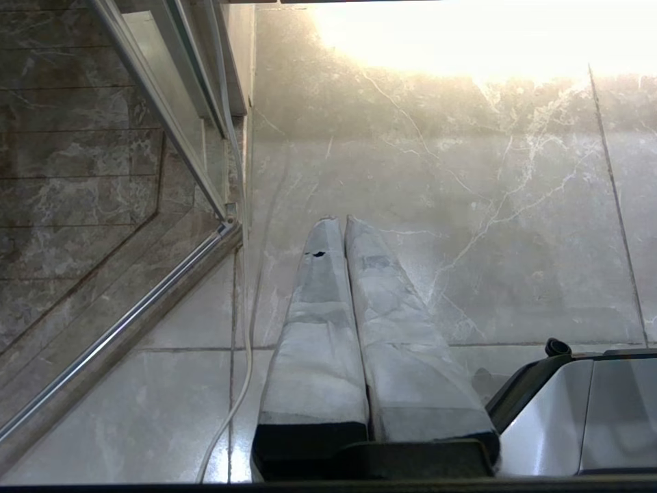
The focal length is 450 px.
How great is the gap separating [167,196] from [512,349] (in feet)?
1.679

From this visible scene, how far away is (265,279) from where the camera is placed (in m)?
0.610

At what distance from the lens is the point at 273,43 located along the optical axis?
2.327 feet

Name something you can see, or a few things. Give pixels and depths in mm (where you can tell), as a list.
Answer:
- glass door [35,206]
- thin white cord [248,374]
- metal rail [141,306]: 558 mm

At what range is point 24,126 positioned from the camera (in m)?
0.632

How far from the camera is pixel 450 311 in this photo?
0.592 metres

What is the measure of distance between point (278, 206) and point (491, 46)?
1.352ft

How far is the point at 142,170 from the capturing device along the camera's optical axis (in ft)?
2.061

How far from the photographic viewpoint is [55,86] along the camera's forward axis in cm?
65.4

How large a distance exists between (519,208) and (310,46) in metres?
0.406

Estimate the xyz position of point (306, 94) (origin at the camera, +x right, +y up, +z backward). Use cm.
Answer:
(-3.6, 23.7, -68.5)

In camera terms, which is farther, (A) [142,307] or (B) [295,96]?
(B) [295,96]

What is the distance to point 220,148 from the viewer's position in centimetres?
61.9

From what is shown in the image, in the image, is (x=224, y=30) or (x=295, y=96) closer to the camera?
(x=224, y=30)

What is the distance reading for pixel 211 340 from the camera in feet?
1.922

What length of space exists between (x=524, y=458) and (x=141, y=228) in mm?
521

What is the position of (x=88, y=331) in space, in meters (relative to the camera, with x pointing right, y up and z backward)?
(-0.310, -0.108, -0.548)

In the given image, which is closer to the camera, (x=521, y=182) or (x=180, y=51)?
(x=180, y=51)
